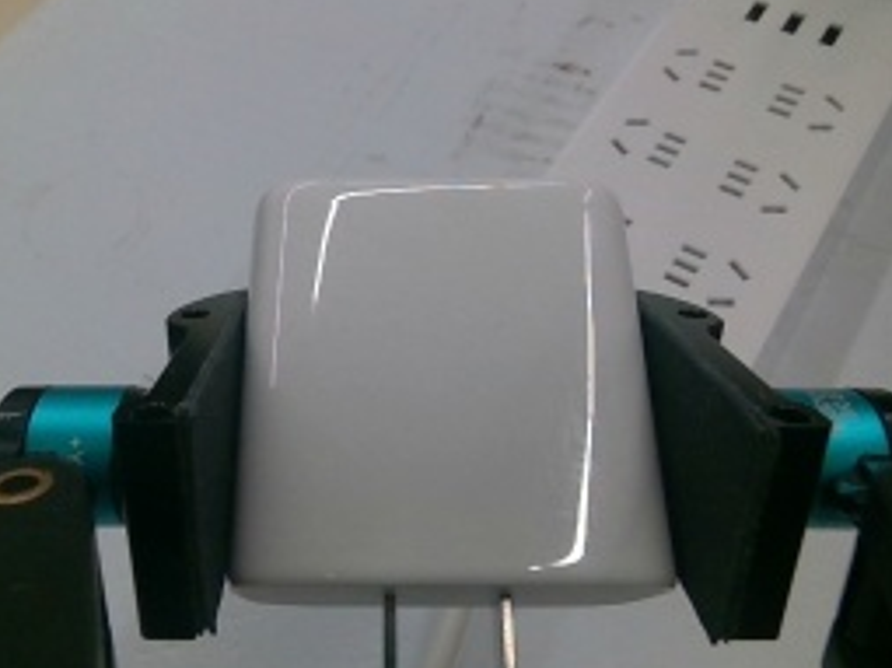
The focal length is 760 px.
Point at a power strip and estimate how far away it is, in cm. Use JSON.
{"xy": [725, 134], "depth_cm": 26.8}
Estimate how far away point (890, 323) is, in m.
0.257
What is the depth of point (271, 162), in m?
0.322
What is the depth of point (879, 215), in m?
0.280
